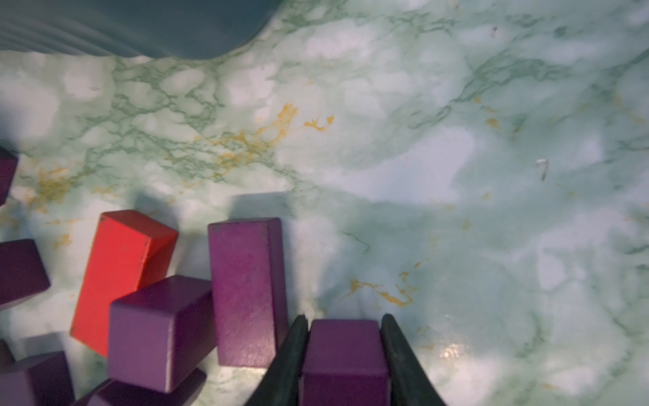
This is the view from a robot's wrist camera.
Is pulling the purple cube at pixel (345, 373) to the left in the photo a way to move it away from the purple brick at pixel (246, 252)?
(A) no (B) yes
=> (A)
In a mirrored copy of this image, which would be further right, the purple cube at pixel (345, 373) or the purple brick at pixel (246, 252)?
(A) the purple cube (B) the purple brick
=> (B)
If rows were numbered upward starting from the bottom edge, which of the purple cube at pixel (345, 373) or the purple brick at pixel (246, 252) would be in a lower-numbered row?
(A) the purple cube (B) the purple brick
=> (A)
